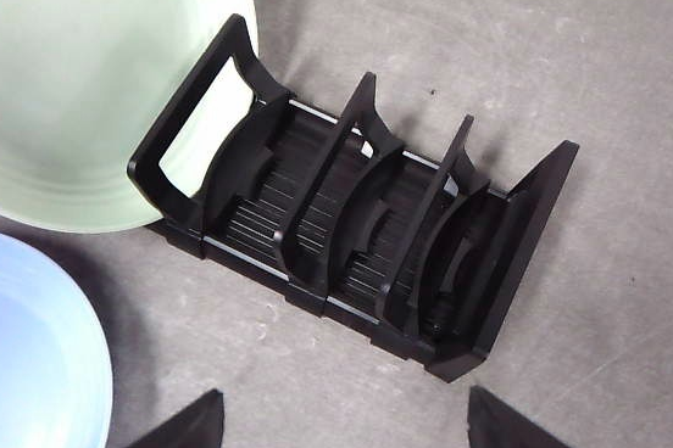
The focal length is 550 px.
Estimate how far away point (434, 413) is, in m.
0.301
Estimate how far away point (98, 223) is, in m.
0.274
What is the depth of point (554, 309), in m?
0.320
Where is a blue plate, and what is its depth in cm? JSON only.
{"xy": [26, 358], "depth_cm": 30.0}
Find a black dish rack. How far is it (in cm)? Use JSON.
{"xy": [371, 216], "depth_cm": 32.3}
